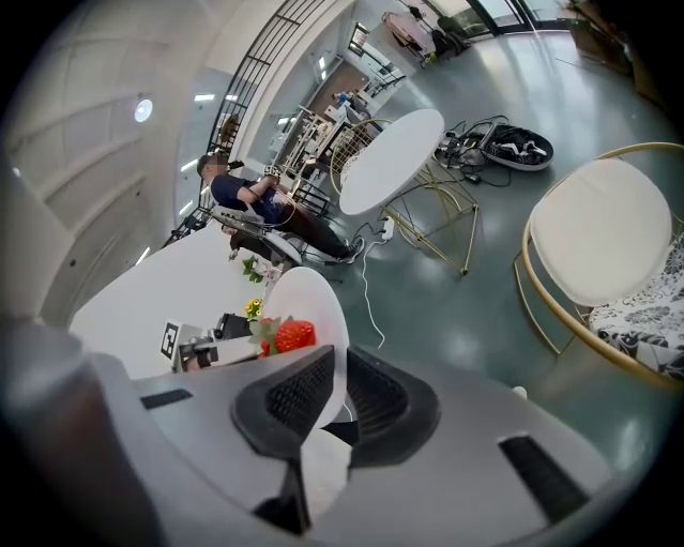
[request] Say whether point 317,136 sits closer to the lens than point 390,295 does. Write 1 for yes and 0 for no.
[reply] 0
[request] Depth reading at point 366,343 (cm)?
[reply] Somewhere near 112.9 cm.
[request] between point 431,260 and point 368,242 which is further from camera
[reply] Point 368,242 lies farther out.
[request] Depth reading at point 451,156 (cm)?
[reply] Somewhere near 93.0 cm.
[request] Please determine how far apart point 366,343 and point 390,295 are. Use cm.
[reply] Straight line: 38.7 cm.
